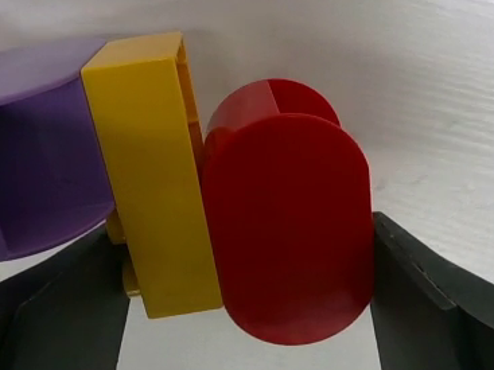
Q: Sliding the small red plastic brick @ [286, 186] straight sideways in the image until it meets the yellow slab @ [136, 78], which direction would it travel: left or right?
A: Left.
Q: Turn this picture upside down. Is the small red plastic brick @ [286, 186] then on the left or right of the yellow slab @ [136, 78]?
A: Left.
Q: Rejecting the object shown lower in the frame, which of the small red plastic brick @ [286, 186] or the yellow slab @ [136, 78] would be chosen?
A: The yellow slab.
